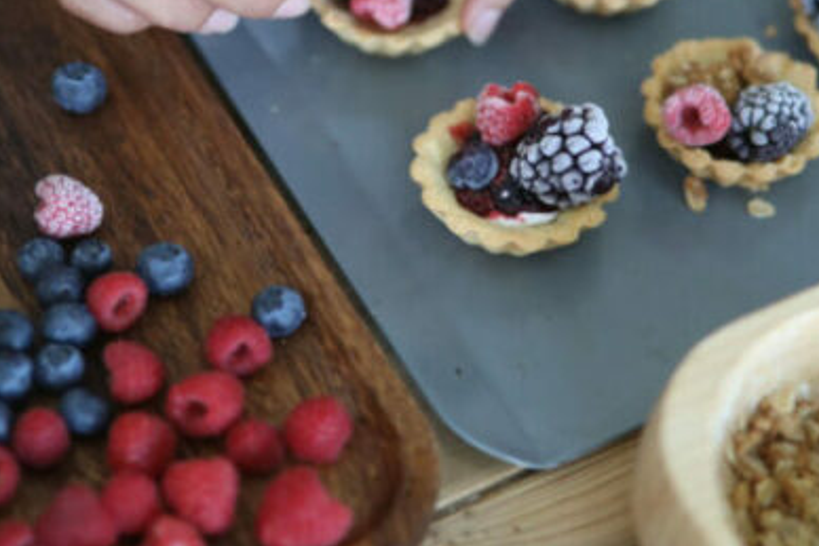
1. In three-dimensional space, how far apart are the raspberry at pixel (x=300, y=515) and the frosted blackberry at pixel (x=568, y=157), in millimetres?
124 millimetres.
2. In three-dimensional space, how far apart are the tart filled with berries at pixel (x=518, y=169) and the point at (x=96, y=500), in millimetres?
146 millimetres.
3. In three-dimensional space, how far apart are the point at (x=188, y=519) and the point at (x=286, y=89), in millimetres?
156 millimetres.
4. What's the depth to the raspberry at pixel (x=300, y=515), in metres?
0.440 metres.
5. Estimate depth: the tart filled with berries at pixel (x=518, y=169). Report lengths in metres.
0.513 metres.
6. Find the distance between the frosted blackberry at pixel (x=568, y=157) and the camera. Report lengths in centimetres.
50.3 centimetres.
